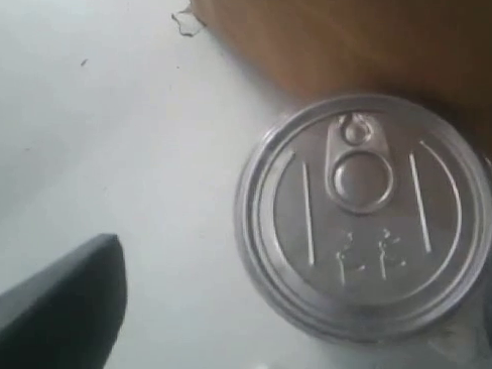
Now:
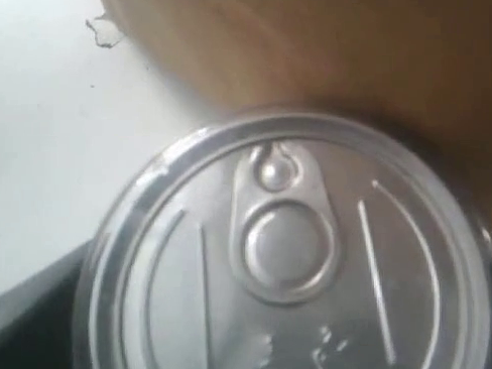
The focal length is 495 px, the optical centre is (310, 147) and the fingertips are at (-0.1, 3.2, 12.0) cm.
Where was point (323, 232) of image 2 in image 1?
[386, 171]
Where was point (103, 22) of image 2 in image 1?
[185, 16]
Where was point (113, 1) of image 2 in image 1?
out of view
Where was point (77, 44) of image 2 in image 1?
[164, 32]
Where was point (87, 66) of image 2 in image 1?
[173, 50]
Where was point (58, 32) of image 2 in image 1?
[149, 22]
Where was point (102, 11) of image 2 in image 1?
[185, 6]
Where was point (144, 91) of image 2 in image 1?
[219, 72]
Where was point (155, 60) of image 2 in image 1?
[230, 49]
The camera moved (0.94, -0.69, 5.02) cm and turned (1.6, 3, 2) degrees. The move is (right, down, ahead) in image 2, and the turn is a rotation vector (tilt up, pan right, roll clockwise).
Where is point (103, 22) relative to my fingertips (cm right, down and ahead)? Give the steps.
Match in image 1: (185, 16)
Lens distortion: small
With the camera's turn undone = (185, 16) rotated by (-1.6, -3, -2) degrees = (154, 34)
Parallax in x = 154 − 103 = 51 px
Pixels from centre = 154 − 310 = -156 px
Depth = (focal length × move right − pixels from centre × move ahead) / parallax = (495 × 0.94 − (-156) × 5.02) / 51 = (465.3 − (-783.12)) / 51 = 1248.42 / 51 = 24.5 cm
Right of the camera ≈ -10.1 cm
Down from the camera ≈ -6.1 cm
From the fingertips = (right, down, depth) − fingertips = (-10.1, -6.1, 24.5) − (-0.1, 3.2, 12.0) = (-10.0, -9.3, 12.5) cm
Between the fingers? no
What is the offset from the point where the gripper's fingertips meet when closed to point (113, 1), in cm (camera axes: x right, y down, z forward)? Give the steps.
Match in image 1: out of view, so can't triangulate
Depth by eye ≈ 19.5 cm
Right of the camera = (x − centre x) × depth / focal length = (113 − 310) × 19.5 / 495 = -7.8 cm
Down from the camera = (y − centre y) × depth / focal length = (1 − 147) × 19.5 / 495 = -5.8 cm
From the fingertips = (right, down, depth) − fingertips = (-7.8, -5.8, 19.5) − (-0.1, 3.2, 12.0) = (-7.7, -9.0, 7.5) cm
Between the fingers? no
